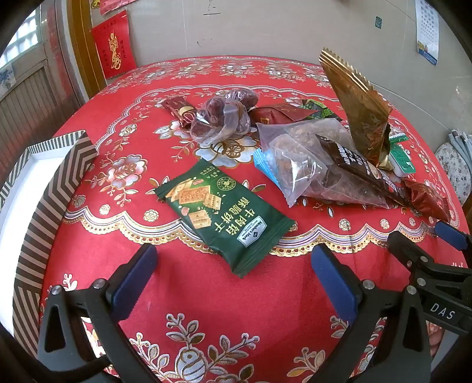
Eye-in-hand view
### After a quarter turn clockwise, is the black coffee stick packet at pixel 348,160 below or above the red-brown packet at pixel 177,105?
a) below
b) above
a) below

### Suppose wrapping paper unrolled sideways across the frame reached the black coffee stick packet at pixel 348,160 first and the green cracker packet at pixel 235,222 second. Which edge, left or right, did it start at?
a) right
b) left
a) right

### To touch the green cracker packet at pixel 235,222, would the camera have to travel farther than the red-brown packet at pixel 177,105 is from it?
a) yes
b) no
b) no

